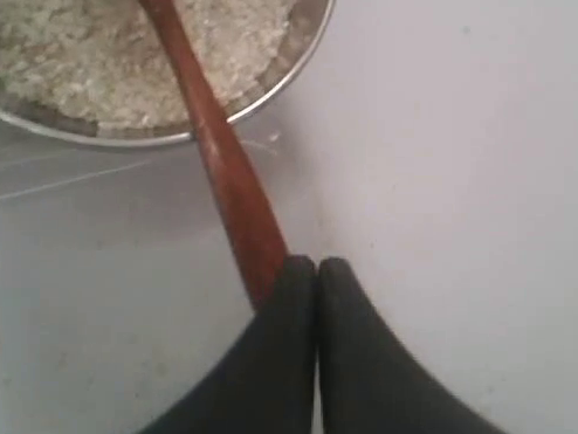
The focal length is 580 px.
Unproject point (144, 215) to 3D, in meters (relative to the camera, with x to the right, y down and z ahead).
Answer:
(-0.059, -0.001, 0.241)

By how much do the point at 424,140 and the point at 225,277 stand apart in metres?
0.12

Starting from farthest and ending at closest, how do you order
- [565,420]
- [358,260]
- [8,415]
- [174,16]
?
[565,420] > [358,260] > [8,415] > [174,16]

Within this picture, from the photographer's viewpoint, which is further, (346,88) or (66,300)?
(346,88)

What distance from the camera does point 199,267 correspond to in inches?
9.76

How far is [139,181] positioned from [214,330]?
0.228 feet

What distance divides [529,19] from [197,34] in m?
0.20

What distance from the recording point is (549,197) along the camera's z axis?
0.31m

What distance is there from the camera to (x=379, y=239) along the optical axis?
0.28 m

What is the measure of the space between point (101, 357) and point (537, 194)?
0.23 m

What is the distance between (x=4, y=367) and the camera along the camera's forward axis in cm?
22.4

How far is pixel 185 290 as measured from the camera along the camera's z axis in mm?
246

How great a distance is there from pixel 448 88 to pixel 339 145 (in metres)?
0.07

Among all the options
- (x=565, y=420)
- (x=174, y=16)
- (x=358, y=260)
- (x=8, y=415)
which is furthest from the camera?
(x=565, y=420)

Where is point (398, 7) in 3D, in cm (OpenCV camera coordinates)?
(5.6, -10.7, 28.4)

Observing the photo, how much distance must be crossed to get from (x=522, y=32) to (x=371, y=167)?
0.12m

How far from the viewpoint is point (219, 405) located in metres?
0.07

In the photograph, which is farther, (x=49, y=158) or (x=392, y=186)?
(x=392, y=186)

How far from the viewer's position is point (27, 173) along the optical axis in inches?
8.96

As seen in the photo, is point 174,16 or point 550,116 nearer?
point 174,16

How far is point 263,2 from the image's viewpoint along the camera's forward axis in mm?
208

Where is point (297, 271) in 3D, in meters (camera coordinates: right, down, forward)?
(0.002, 0.010, 0.112)

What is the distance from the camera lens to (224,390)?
7.8 cm
